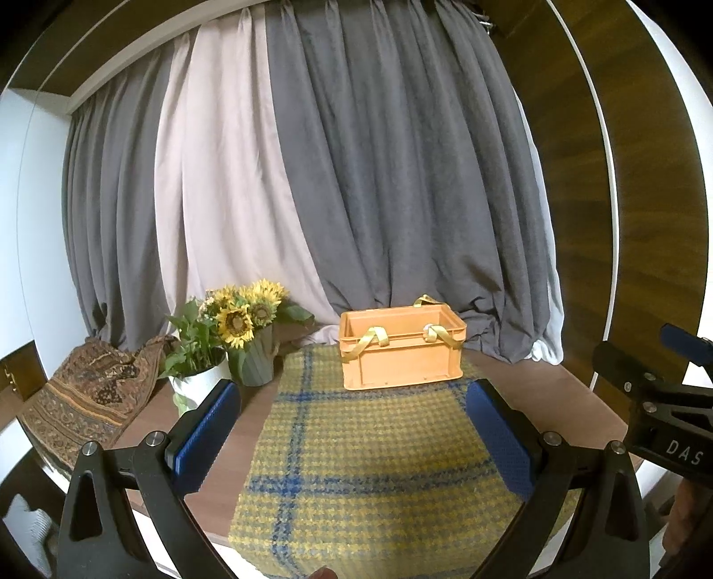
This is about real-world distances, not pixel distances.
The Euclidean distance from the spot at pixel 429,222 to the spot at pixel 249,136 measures 564 mm.
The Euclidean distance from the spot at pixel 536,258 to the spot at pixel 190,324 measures 810 mm.
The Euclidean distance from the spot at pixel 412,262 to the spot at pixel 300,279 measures 323 mm.
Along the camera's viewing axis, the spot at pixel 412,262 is 715 mm out.
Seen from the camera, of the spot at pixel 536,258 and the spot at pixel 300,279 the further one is the spot at pixel 300,279.
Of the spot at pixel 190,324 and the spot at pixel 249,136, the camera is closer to the spot at pixel 190,324.
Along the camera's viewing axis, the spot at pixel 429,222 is 725 mm out.
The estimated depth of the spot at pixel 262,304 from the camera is 606 mm.
